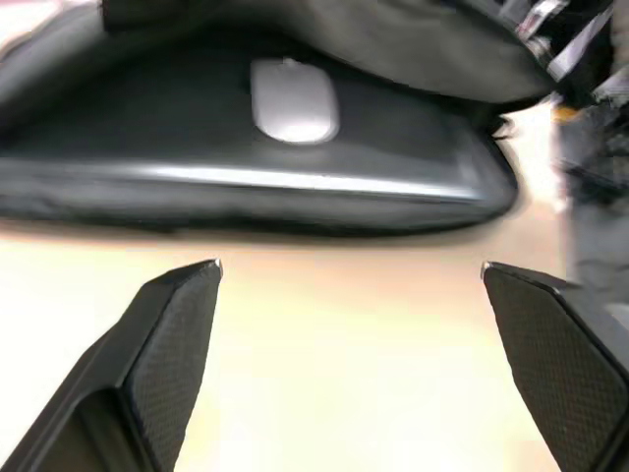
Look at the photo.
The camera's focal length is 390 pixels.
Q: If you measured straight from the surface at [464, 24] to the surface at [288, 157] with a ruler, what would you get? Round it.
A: Looks like 13 centimetres.
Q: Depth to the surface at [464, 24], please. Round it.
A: Roughly 23 centimetres.
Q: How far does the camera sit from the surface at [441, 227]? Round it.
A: Estimated at 26 centimetres.
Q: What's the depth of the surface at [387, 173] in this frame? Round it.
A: 25 centimetres or so.
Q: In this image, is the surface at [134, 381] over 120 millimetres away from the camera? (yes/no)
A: No.
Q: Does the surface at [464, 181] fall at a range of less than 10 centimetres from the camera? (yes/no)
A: No.
